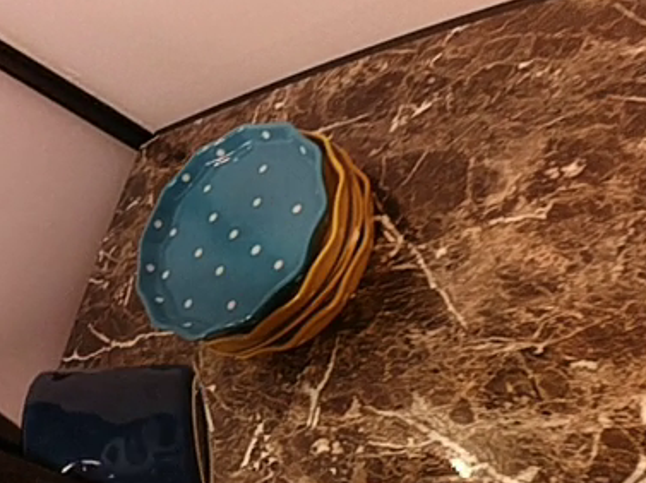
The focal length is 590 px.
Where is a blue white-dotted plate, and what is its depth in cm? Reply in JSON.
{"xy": [235, 223], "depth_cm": 48.6}
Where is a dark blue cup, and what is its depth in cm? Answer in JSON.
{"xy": [129, 429], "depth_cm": 26.7}
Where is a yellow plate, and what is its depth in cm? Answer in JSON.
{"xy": [316, 281], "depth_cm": 41.2}
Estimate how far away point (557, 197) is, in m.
0.337
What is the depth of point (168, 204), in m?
0.542
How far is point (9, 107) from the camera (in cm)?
80.4
